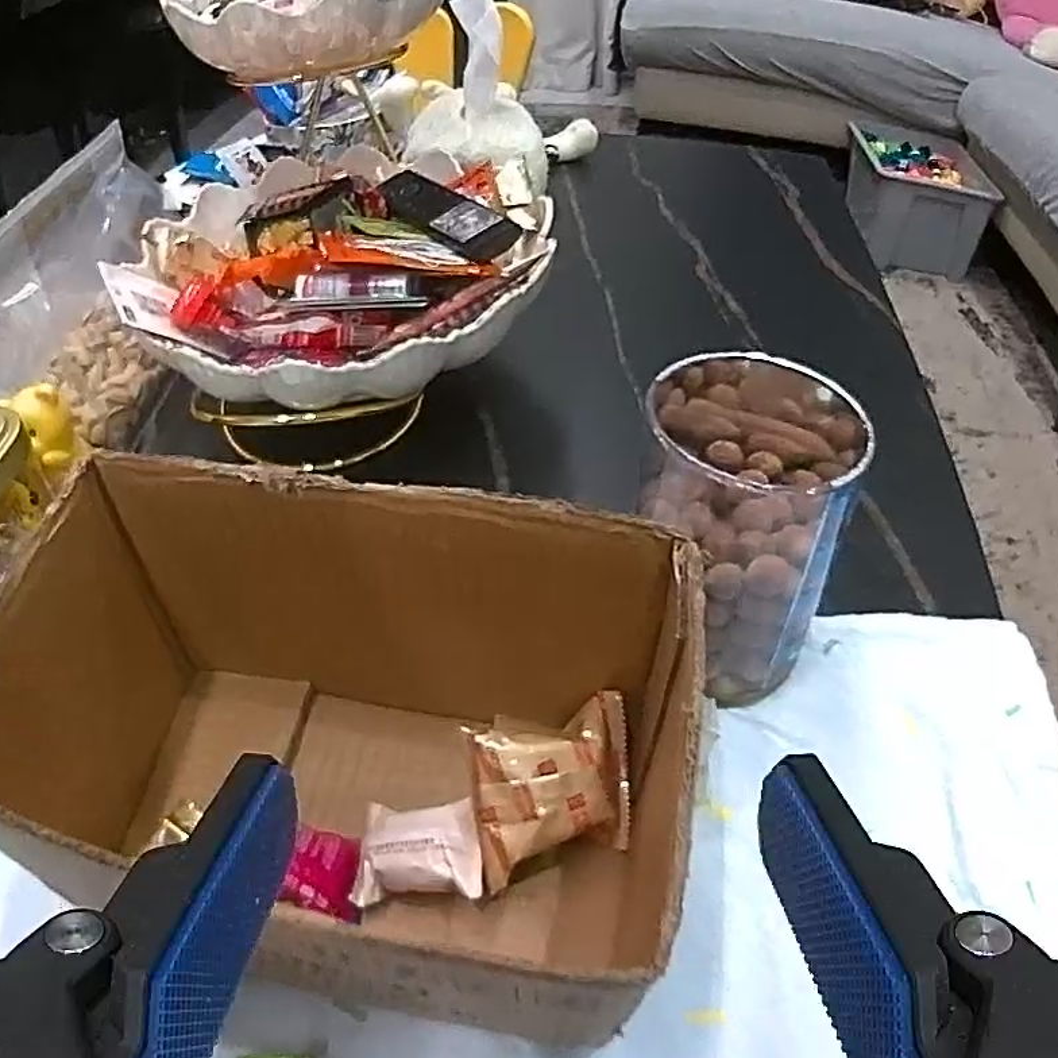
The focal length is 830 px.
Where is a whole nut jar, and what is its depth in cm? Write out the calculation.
Location: (759, 448)
Edges: (642, 493), (832, 559)
Size in the image = √((832 - 642)² + (559 - 493)²) = 201 px
Actual size ≈ 8.4 cm
Depth = focal length · actual size / size in the image = 830 · 8.4 / 201 = 34.7 cm
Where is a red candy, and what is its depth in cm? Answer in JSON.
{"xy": [324, 862], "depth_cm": 31.1}
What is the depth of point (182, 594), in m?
0.35
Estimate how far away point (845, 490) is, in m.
0.30
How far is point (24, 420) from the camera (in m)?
0.43
